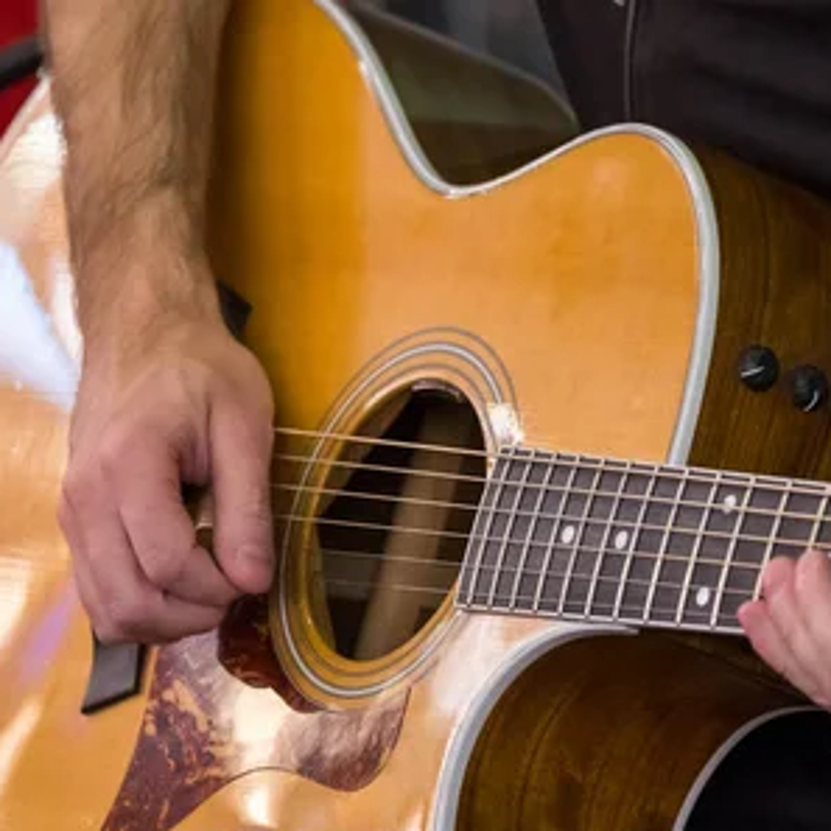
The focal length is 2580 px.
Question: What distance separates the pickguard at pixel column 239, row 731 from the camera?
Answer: 109.9 cm

